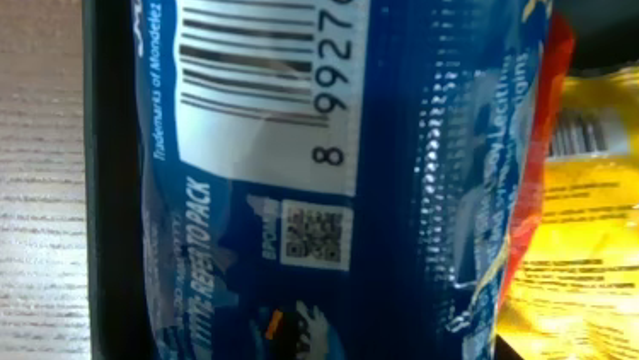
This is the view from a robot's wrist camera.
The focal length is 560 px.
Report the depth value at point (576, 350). 16.7 centimetres
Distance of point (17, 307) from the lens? 17.7 centimetres
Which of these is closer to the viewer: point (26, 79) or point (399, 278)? Point (399, 278)
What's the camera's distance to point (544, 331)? 16.6 centimetres
